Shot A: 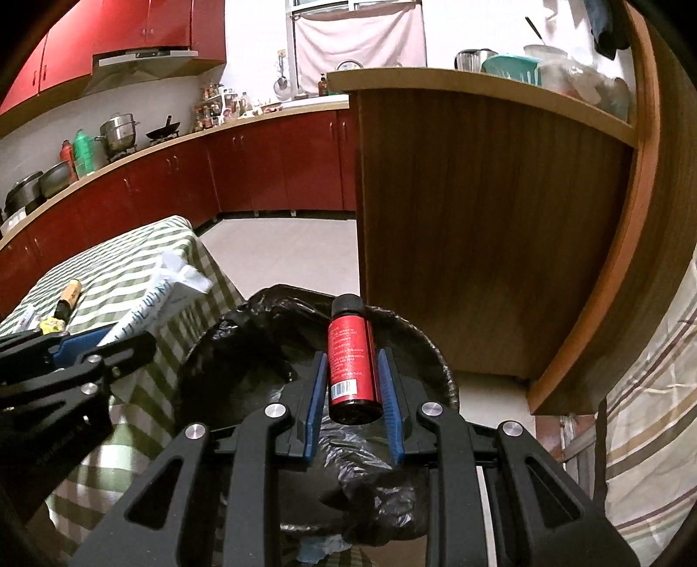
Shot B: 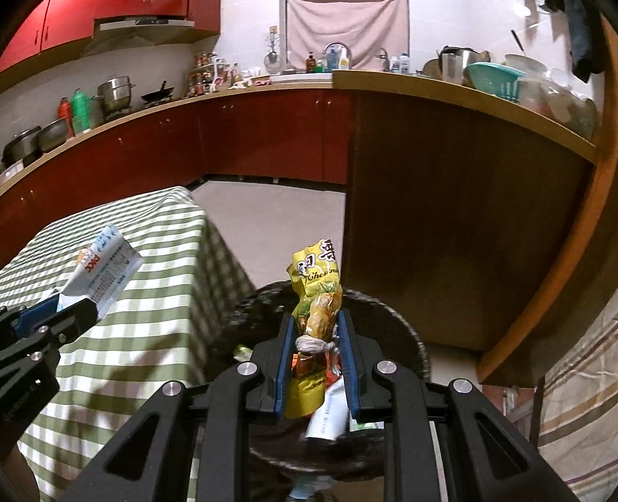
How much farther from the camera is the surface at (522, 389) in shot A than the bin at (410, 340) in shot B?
0.451 metres
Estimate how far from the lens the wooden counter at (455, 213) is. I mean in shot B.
0.451 metres
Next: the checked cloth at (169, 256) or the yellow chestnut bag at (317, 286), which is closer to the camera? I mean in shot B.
the yellow chestnut bag
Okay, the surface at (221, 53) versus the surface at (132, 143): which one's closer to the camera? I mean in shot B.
the surface at (132, 143)
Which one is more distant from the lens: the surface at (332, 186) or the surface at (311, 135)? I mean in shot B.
the surface at (332, 186)
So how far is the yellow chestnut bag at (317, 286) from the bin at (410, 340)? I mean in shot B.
0.181 metres
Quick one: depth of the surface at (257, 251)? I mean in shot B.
1.240 metres
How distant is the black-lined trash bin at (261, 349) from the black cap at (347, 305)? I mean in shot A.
0.154 metres
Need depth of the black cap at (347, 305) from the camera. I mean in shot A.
0.141 metres
